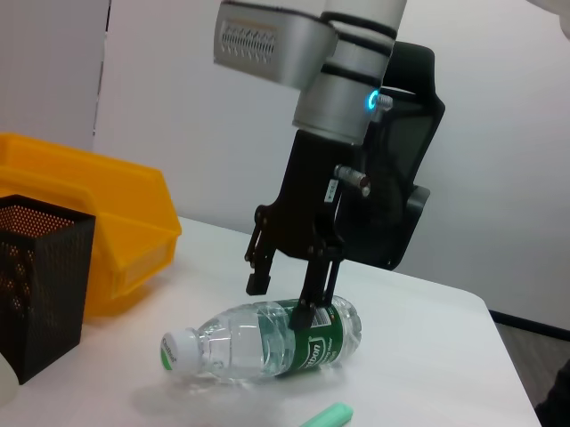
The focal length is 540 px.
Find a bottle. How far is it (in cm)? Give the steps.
Pixel: (248, 342)
Endpoints: (254, 303), (266, 376)
Span in pixels = √((266 - 254)² + (376 - 303)²) = 74 px
True span ≈ 5.7 cm
Distance = focal length × true span / span in pixels = 540 × 5.7 / 74 = 41.6 cm
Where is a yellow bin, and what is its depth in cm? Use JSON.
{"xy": [137, 226], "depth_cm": 57.9}
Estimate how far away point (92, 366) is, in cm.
41.8
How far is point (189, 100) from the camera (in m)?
0.823
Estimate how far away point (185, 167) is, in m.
0.849
